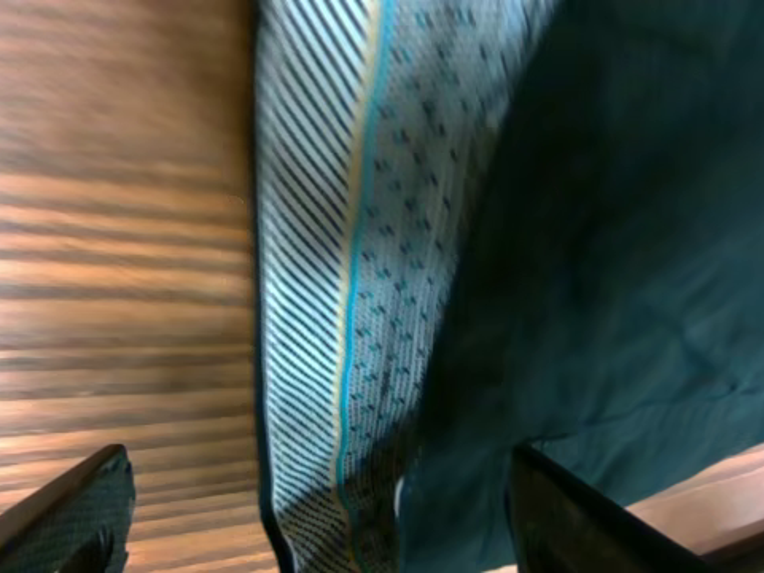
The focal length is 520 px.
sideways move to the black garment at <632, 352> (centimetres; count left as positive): -10
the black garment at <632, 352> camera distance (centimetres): 17
